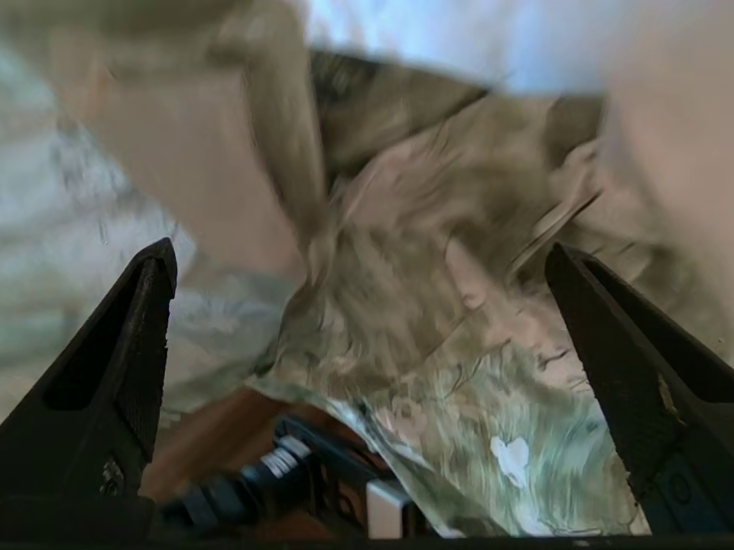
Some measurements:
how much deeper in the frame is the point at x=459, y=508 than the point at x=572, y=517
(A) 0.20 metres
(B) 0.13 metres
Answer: (B) 0.13 metres
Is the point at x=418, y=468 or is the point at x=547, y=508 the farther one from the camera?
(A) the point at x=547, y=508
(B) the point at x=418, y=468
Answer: (B) the point at x=418, y=468
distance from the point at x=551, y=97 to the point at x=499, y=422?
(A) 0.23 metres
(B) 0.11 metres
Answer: (A) 0.23 metres
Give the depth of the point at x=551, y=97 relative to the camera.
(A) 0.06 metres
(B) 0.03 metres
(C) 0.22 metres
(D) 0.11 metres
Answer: (C) 0.22 metres
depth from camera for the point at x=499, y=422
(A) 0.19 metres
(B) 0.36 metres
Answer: (B) 0.36 metres
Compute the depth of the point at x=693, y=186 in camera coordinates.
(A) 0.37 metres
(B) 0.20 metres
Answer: (B) 0.20 metres
